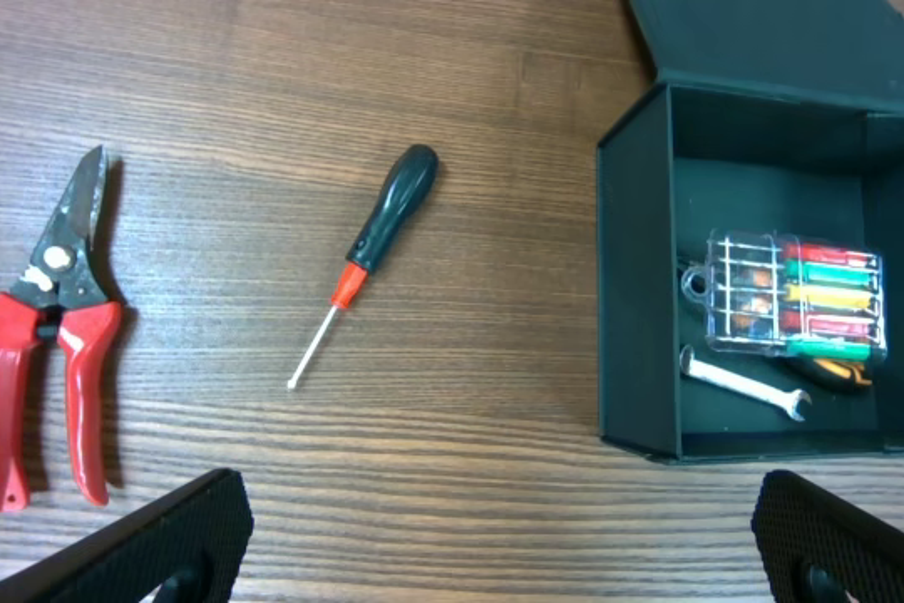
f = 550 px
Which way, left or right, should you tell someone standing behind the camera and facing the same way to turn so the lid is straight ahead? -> Right
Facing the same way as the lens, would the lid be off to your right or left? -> Right
